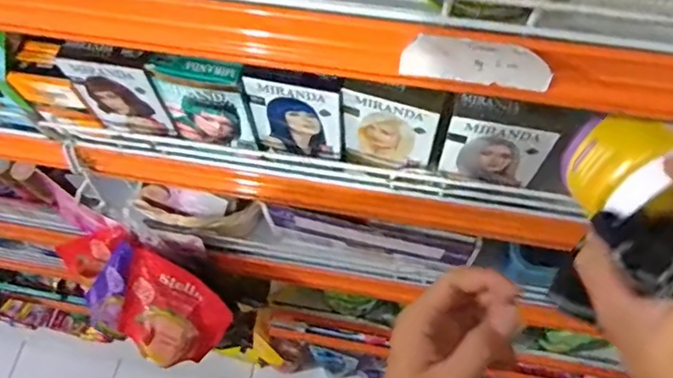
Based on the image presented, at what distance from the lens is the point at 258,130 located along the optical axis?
1.383 ft

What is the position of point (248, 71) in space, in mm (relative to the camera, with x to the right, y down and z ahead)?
(-59, -78, 372)

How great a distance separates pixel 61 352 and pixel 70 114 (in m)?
1.25

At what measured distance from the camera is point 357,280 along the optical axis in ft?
2.08

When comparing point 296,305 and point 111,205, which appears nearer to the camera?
point 111,205

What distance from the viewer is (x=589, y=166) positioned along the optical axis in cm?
32.7

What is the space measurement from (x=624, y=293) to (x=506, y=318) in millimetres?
68

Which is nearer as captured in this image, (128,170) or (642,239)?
(642,239)

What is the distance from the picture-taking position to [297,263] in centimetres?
64.2

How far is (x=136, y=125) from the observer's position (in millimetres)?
448

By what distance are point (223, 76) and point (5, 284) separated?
1107 mm

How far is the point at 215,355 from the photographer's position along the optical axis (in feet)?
4.72

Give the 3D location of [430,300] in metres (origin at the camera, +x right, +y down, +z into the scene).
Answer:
(0.062, 0.074, 0.365)

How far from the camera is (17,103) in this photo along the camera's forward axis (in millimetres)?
458

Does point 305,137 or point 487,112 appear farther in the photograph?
point 305,137

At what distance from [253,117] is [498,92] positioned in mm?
184

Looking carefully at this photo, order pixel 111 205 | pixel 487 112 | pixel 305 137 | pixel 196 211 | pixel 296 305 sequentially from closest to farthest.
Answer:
pixel 487 112 → pixel 305 137 → pixel 111 205 → pixel 196 211 → pixel 296 305

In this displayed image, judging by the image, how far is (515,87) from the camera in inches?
11.53

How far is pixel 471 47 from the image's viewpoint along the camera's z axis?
0.28 meters

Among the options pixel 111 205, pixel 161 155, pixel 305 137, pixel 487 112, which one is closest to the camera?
pixel 487 112

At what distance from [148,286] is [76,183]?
0.463ft

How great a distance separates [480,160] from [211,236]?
0.34 meters

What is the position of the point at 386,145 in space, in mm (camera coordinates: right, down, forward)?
(36, -31, 397)
